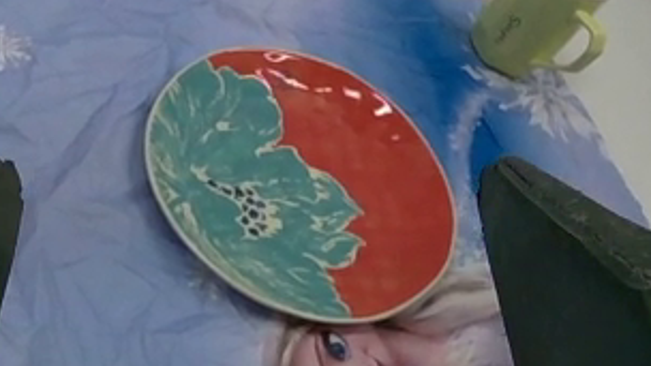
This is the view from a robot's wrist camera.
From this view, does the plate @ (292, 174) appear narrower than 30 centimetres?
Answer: yes
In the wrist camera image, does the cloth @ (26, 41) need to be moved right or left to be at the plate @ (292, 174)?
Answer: right
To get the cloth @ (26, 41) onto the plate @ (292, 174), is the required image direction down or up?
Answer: down
